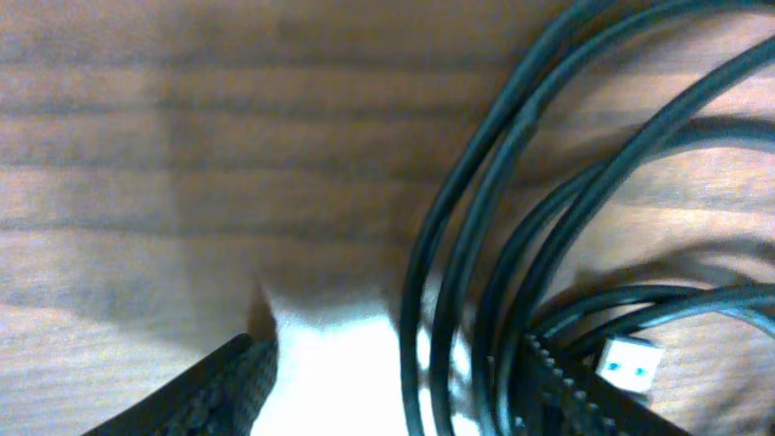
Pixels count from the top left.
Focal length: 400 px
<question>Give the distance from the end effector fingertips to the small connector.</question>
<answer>2.4 inches from the fingertips.</answer>
